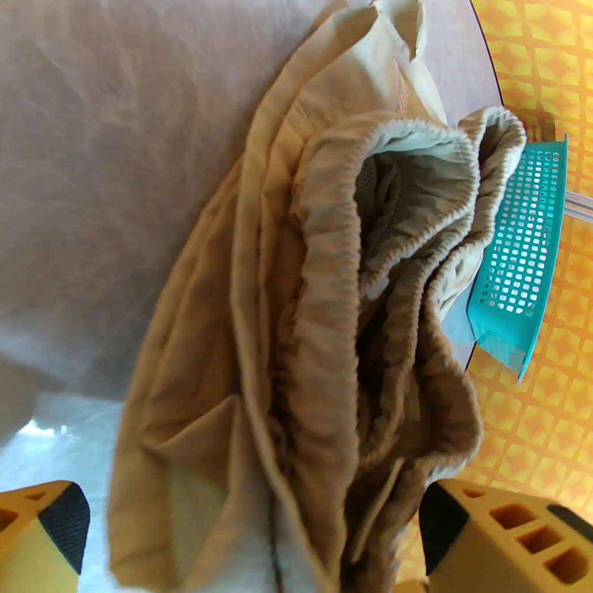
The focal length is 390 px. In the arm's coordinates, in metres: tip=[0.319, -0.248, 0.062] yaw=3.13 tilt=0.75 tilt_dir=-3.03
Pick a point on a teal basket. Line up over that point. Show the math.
Teal basket: at (510, 295)
Going straight down, the gripper lands at: (186, 457)
Gap right in the image ~ 0.440 m
Gap up in the image ~ -0.048 m (measured parallel to the ground, though from here the point appears above the landing spot)
Image right, in the arm's axes = (cos(yaw), sin(yaw)) = (cos(3.13), sin(3.13)) = (-1.000, 0.012)
Image up, in the arm's axes = (-sin(yaw), cos(yaw)) = (-0.012, -1.000)
Move = gap right * image right + gap up * image up = 0.440 * (-1.000, 0.012) + (-0.048) * (-0.012, -1.000) = (-0.439, 0.053) m
Target = tip + move = (0.319, -0.248) + (-0.439, 0.053) = (-0.120, -0.195) m
Distance to move = sqrt((-0.439)**2 + 0.053**2) = 0.442 m
Lined up to begin with (within 0.02 m)? 0.442 >= 0.02, so no
